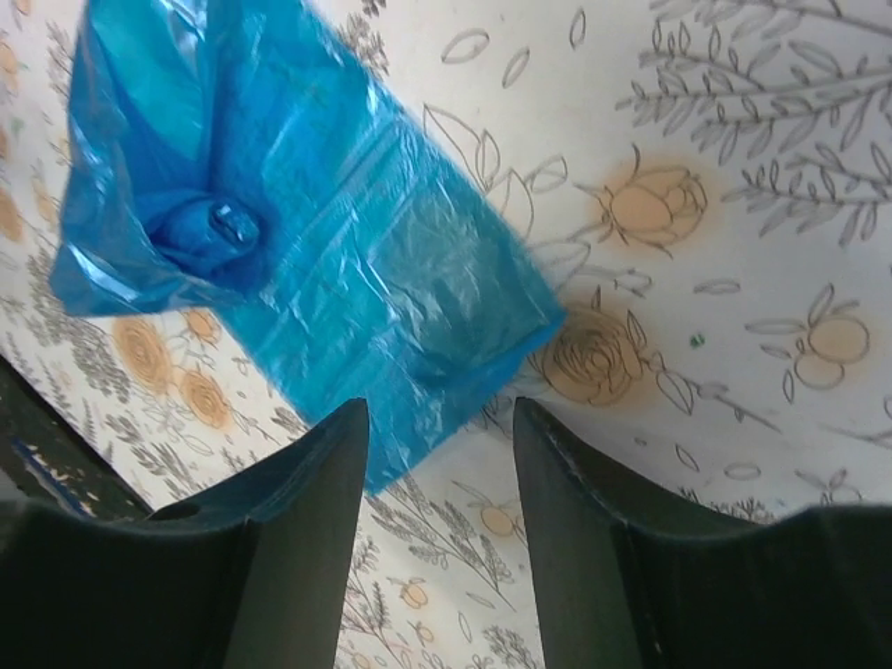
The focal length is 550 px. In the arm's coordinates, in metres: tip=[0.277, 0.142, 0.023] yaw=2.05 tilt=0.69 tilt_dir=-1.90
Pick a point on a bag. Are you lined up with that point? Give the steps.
Bag: pixel (255, 184)
Where the gripper would land if lowered vertically: (464, 391)
Error right in the picture ≈ -0.074 m
Error up in the picture ≈ 0.054 m
Picture right, in the arm's axes = (cos(yaw), sin(yaw)) = (cos(2.05), sin(2.05)) = (-0.461, 0.887)
Picture up, in the arm's axes = (-sin(yaw), cos(yaw)) = (-0.887, -0.461)
Move = error right · picture right + error up · picture up = -0.074 · (-0.461, 0.887) + 0.054 · (-0.887, -0.461) = (-0.014, -0.091) m
Target = tip + move = (0.277, 0.142) + (-0.014, -0.091) = (0.263, 0.051) m
Length of the move = √((-0.014)² + (-0.091)²) = 0.092 m
Lined up (within 0.02 m)? 0.092 ≥ 0.02, so no
